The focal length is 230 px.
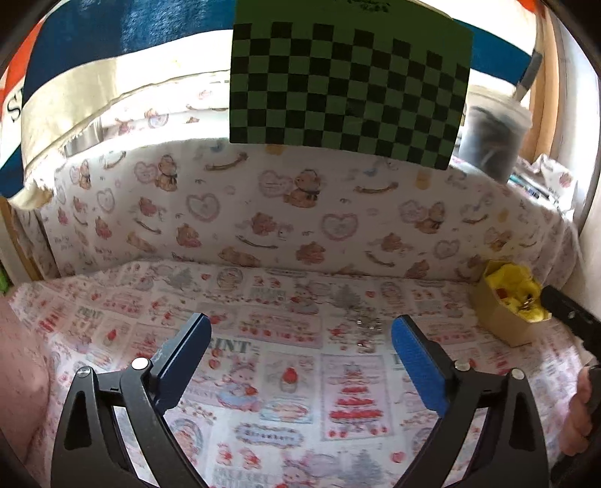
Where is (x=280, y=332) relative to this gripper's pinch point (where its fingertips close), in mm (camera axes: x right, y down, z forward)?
(-15, 35, 57)

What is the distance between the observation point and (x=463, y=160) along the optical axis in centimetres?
19.5

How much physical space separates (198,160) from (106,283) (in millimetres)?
203

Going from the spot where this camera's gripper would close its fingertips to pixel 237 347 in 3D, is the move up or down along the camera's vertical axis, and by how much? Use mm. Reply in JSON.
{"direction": "down", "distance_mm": 44}

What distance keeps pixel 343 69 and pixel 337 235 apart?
15.1 cm

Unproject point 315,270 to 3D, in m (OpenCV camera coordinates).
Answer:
(0.018, 0.022, 0.255)

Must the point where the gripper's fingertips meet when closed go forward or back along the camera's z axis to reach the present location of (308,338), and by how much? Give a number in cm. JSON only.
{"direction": "forward", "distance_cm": 5.7}

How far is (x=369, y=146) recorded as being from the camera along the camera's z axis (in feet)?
0.495

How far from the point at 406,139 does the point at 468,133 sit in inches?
5.75

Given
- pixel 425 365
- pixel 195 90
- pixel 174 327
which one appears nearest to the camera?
pixel 425 365

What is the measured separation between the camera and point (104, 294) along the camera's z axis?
0.662ft

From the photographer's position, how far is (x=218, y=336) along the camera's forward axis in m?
0.177

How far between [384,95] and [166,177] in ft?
0.656

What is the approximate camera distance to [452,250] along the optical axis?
230 millimetres

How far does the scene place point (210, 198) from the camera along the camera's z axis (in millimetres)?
202

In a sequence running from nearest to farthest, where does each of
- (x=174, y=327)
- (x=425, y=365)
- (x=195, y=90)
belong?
1. (x=425, y=365)
2. (x=174, y=327)
3. (x=195, y=90)

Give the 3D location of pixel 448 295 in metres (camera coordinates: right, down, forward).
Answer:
(0.184, 0.055, 0.237)

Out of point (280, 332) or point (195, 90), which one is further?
point (195, 90)

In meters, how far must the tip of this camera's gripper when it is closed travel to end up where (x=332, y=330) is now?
0.081

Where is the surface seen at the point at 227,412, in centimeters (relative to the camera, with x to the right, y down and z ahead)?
(-5.0, 11.3, 12.6)

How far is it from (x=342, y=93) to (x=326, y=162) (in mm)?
63

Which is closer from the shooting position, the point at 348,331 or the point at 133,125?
the point at 348,331

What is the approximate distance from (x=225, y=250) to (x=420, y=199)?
0.205 metres

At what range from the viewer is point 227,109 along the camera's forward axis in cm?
24.6

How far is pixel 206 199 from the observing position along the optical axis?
0.204 metres

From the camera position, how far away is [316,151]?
0.573 feet

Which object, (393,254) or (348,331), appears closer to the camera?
(348,331)
